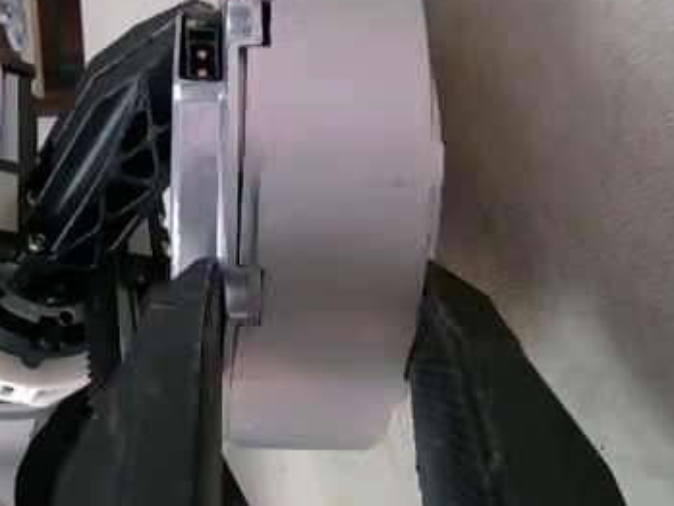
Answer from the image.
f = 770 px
Comparing the surface at (530, 120) and the motor housing at (337, 194), the smaller distance from the camera belongs to the motor housing at (337, 194).
Comparing the surface at (269, 174) and the surface at (559, 80), the smaller distance from the camera belongs to the surface at (269, 174).
Measured from the camera, the surface at (356, 273) is 88 millimeters away.
The real-world distance between the surface at (589, 18) and the motor housing at (337, 194) is approximately 42 millimeters.
The scene depth at the surface at (589, 18) is 100 millimeters.
The surface at (655, 315) has a depth from the camera of 99 millimeters.
The distance of the surface at (530, 120) from the surface at (340, 97) is about 37 millimeters.
